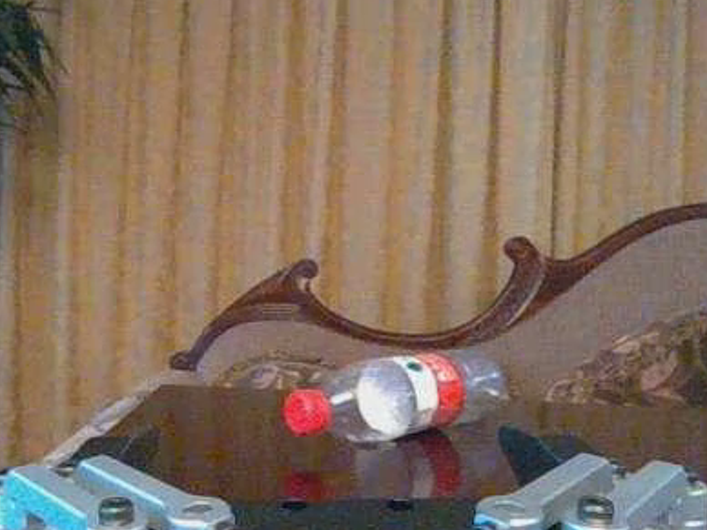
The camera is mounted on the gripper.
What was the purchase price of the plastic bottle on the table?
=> The photo does not show what the bottle cost, so its price cannot be determined.
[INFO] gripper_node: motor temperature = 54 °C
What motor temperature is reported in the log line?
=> The log line reports a motor temperature of 54 °C.
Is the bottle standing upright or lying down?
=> Lying on its side
Distance, the spot at [465, 261] to the bottle @ [394, 394], in meters? Format: JSON
=> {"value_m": 1.86}
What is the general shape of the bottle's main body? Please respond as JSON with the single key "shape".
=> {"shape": "cylindrical"}
